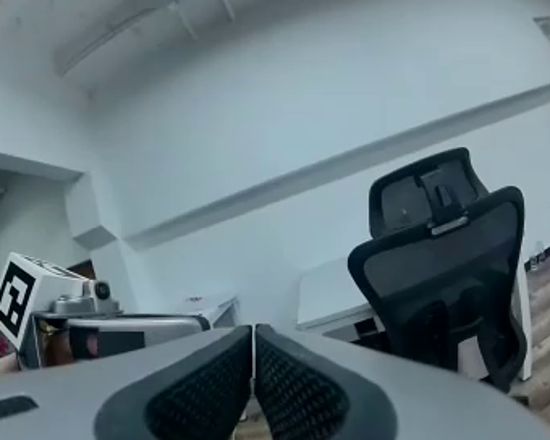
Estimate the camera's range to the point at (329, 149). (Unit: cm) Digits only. 170
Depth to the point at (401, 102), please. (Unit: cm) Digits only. 162
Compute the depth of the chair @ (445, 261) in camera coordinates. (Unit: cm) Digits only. 57
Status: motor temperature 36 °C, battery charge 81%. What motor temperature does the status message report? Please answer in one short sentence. The reported motor temperature is 36 °C.
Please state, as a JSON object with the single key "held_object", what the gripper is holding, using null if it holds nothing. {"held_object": null}
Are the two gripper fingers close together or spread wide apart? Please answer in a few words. Close together
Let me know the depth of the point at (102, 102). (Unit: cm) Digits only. 186
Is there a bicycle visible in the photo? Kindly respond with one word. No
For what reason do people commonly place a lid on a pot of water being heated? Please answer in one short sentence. A lid retains heat so that the water boils sooner.
